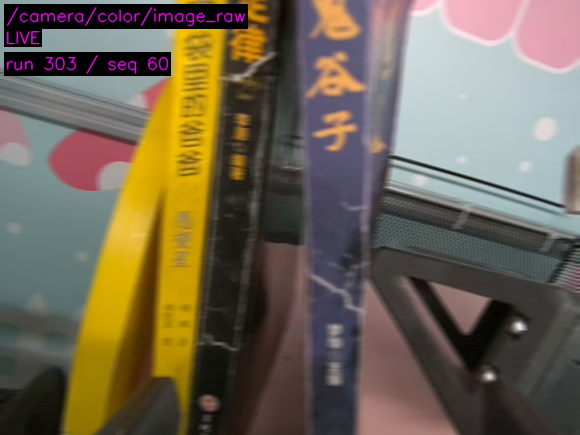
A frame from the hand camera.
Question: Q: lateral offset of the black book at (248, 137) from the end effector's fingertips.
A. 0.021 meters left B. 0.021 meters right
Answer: A

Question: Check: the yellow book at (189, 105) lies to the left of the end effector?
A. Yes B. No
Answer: A

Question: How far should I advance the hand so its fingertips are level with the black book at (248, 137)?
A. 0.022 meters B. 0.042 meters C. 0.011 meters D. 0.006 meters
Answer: B

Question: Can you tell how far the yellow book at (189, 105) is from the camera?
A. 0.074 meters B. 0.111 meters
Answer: B

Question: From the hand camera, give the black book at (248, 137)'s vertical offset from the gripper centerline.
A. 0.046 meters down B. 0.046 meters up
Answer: B

